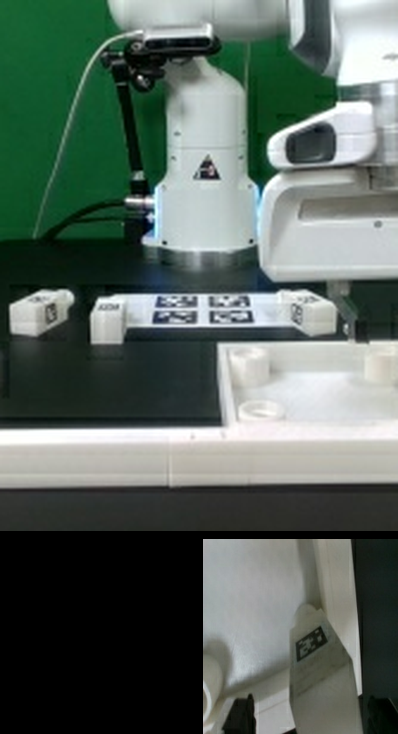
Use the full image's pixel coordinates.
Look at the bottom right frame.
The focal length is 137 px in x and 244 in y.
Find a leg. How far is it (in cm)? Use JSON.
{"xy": [321, 669], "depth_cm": 6.9}
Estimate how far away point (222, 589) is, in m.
0.137
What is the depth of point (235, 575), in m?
0.135
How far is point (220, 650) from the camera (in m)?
0.147
